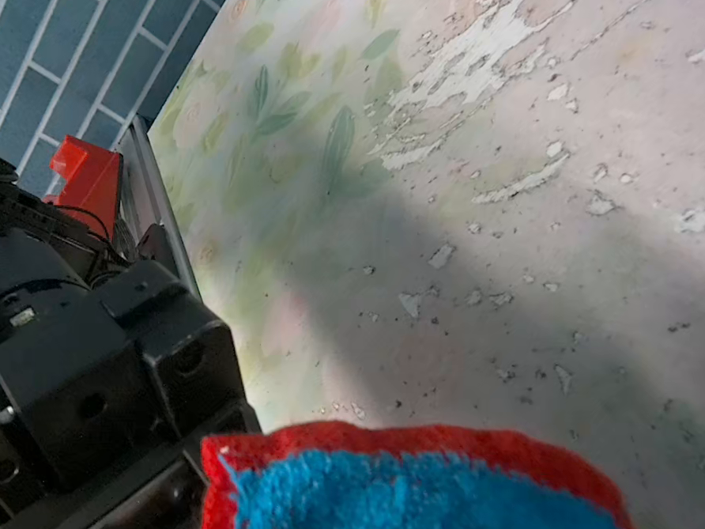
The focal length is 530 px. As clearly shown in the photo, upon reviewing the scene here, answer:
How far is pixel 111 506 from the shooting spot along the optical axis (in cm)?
9.6

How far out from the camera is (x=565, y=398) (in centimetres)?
21.6

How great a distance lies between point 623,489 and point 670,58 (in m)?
0.15

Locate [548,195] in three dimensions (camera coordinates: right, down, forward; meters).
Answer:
(0.075, -0.024, 0.252)

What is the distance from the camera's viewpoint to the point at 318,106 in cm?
37.9

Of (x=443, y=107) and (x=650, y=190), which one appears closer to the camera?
(x=650, y=190)

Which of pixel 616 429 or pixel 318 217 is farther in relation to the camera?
pixel 318 217

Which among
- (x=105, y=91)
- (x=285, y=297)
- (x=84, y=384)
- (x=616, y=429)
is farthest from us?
(x=105, y=91)

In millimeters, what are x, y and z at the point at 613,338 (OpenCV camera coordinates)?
(87, 26, 215)

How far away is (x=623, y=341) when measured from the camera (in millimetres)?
213

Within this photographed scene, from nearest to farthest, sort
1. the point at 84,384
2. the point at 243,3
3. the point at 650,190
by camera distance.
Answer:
the point at 84,384 < the point at 650,190 < the point at 243,3

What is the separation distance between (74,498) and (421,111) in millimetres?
264

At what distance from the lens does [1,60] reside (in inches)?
20.19

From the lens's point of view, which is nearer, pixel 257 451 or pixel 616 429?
pixel 257 451

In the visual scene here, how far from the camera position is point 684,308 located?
0.680 ft

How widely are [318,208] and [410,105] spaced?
0.07 metres

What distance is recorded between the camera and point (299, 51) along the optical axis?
41.8 centimetres

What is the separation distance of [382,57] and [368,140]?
0.173 feet

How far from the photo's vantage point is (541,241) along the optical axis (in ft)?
0.81

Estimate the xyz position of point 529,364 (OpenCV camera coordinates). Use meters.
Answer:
(0.065, 0.038, 0.228)

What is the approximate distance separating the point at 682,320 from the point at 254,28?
39.4 centimetres

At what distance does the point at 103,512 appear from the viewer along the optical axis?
0.313 ft

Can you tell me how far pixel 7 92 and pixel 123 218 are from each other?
187 millimetres
